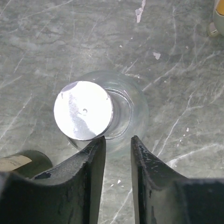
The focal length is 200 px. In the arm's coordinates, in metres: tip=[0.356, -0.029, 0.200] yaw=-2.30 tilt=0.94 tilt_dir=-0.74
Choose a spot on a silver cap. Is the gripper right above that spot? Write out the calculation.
Silver cap: at (93, 112)
Going straight down, the gripper lands at: (121, 130)
Offset right in the picture ≈ -0.012 m
Offset up in the picture ≈ 0.015 m
Picture right, in the arm's axes = (cos(yaw), sin(yaw)) = (cos(-2.30), sin(-2.30)) = (-0.666, -0.746)
Picture up, in the arm's axes = (-sin(yaw), cos(yaw)) = (0.746, -0.666)
Move = offset right · picture right + offset up · picture up = -0.012 · (-0.666, -0.746) + 0.015 · (0.746, -0.666) = (0.019, -0.001) m
Target = tip + move = (0.356, -0.029) + (0.019, -0.001) = (0.375, -0.030) m
Distance to move = √(0.019² + (-0.001)²) = 0.019 m
Lined up (within 0.02 m)? 0.019 < 0.02, so yes
